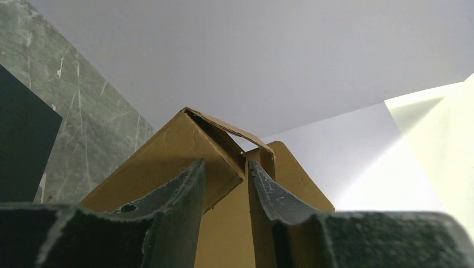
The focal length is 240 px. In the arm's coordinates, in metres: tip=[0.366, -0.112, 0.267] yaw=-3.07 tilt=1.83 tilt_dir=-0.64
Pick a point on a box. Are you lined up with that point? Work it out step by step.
Box: pixel (193, 138)
Spot straight below the gripper: left of the picture
Error right in the picture: about -0.022 m, ignoring height (the point only appears right of the landing spot because of the viewpoint)
Error up in the picture: about 0.009 m
Picture right, in the arm's axes = (cos(yaw), sin(yaw)) = (cos(-3.07), sin(-3.07)) = (-0.997, -0.072)
Picture up, in the arm's axes = (-sin(yaw), cos(yaw)) = (0.072, -0.997)
Move = error right * picture right + error up * picture up = -0.022 * (-0.997, -0.072) + 0.009 * (0.072, -0.997) = (0.023, -0.007) m
New position = tip + move = (0.366, -0.112) + (0.023, -0.007) = (0.389, -0.119) m
Length of the move = sqrt(0.023^2 + (-0.007)^2) = 0.024 m
Lined up (within 0.02 m)? 0.024 >= 0.02, so no
